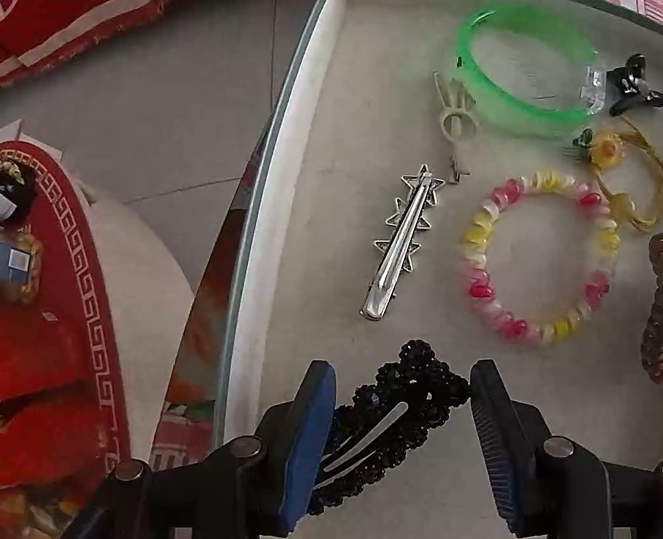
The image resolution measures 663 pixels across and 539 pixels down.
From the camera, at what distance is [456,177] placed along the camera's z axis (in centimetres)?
15.2

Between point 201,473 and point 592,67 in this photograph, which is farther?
point 592,67

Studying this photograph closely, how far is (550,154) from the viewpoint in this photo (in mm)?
150

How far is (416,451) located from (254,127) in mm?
787

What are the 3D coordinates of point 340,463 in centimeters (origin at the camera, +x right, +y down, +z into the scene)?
(0.1, 6.2, 11.9)

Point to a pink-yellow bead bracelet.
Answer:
(535,259)

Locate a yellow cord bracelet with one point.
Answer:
[633,181]

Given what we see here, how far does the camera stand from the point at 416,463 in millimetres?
136

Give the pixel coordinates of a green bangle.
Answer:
(522, 71)

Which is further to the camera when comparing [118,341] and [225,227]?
[118,341]

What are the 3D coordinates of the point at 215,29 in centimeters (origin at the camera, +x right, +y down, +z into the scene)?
(-32.2, -60.1, 86.6)

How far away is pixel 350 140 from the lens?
16.5cm

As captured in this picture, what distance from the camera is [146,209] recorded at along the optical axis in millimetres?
804

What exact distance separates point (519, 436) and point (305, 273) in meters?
0.102

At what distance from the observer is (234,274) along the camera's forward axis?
126 millimetres

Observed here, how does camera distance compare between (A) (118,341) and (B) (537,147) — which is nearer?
(B) (537,147)

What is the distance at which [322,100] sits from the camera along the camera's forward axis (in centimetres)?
17.1

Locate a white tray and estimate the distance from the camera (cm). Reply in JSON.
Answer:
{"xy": [295, 188], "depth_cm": 16.4}

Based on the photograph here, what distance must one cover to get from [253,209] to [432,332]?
0.078m

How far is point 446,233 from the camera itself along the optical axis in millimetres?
151

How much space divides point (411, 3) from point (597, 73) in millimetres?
100

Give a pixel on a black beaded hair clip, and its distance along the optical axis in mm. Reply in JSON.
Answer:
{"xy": [392, 422], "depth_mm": 117}

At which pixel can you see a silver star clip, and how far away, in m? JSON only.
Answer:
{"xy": [402, 240], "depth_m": 0.146}
